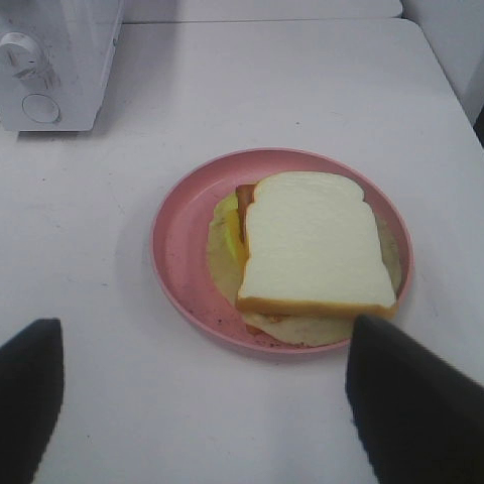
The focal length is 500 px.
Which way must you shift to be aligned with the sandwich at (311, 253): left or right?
For the sandwich at (311, 253), it's right.

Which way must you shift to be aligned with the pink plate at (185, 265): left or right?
For the pink plate at (185, 265), it's left.

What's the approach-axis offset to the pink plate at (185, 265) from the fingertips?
Still 28.7 centimetres.

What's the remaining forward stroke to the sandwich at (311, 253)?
Around 23.9 centimetres to go.

